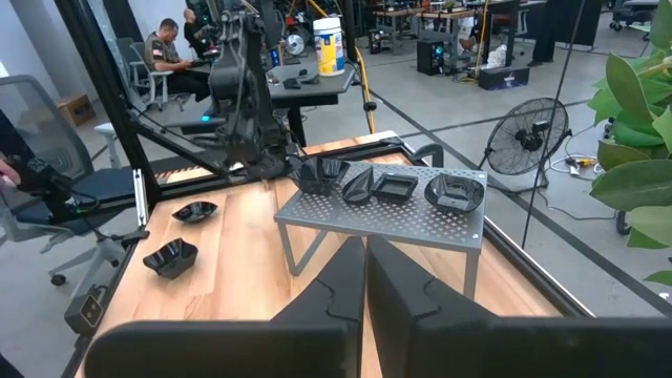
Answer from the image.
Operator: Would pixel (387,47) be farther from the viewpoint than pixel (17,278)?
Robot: Yes
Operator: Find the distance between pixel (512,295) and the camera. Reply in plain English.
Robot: Its depth is about 0.53 metres.
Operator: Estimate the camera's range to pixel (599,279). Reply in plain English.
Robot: The camera is 1.55 metres from pixel (599,279).
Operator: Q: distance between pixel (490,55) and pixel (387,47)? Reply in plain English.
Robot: 2.52 metres
